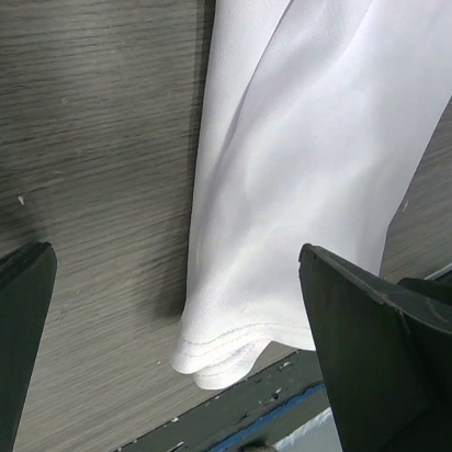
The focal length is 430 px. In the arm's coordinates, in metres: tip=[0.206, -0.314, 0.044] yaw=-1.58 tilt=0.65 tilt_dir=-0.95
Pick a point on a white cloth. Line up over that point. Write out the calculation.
White cloth: pixel (346, 32)
Where the gripper would land: (136, 213)
Offset right in the image ≈ 0.087 m
Offset up in the image ≈ 0.065 m
Image right, in the arm's axes = (cos(yaw), sin(yaw)) = (cos(-1.58), sin(-1.58)) = (-0.009, -1.000)
Image up, in the arm's axes = (-sin(yaw), cos(yaw)) = (1.000, -0.009)
Move = offset right × image right + offset up × image up = 0.087 × (-0.009, -1.000) + 0.065 × (1.000, -0.009) = (0.064, -0.088) m
New position = tip + move = (0.206, -0.314) + (0.064, -0.088) = (0.270, -0.402) m
Distance to move = √(0.064² + (-0.088)²) = 0.109 m
Lined up already (within 0.02 m)? 0.109 ≥ 0.02, so no
